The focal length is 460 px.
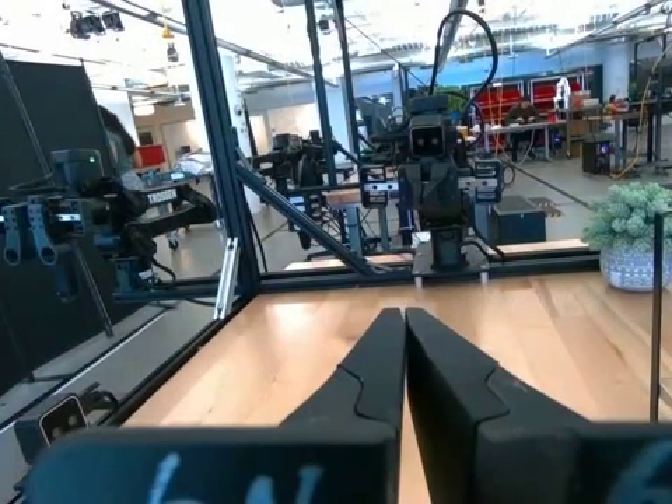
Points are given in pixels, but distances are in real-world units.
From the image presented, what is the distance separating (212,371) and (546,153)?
17.413 feet

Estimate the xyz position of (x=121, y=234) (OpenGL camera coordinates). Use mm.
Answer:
(-394, 32, -865)

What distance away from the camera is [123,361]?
8.661ft

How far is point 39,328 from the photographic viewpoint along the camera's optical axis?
107.50 inches

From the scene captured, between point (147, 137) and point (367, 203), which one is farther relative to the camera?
point (147, 137)

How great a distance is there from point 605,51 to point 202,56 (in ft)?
17.142

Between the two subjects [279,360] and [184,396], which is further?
[279,360]

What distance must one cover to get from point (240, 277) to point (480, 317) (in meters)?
0.429

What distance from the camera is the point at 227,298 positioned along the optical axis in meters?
0.763

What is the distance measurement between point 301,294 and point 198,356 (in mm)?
229

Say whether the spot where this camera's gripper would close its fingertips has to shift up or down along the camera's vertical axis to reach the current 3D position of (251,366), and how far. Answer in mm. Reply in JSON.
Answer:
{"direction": "down", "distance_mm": 122}

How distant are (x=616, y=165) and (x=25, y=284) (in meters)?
5.408

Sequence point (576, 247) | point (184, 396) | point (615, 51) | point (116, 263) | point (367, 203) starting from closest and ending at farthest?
point (184, 396) < point (367, 203) < point (576, 247) < point (116, 263) < point (615, 51)

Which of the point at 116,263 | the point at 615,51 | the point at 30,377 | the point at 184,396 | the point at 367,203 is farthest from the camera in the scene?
the point at 615,51

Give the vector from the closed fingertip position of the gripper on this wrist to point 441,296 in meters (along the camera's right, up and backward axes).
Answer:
(0.147, -0.050, -0.591)

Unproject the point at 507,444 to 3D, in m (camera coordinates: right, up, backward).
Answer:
(0.021, -0.023, -0.053)

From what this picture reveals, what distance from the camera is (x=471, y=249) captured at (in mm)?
783

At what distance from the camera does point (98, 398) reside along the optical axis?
19.47 inches

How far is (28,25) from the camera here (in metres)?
3.908

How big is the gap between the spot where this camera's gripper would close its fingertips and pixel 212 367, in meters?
0.521

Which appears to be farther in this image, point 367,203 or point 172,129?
point 172,129

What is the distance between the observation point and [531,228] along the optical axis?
242.7cm

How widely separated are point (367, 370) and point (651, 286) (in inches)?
25.74

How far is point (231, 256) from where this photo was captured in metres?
0.798

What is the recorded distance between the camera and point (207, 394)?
52.1cm

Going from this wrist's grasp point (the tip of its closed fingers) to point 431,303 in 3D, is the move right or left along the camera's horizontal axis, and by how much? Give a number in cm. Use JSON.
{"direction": "right", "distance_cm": 12.6}

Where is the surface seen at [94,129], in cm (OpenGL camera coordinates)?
(-171.7, 87.5, -335.5)
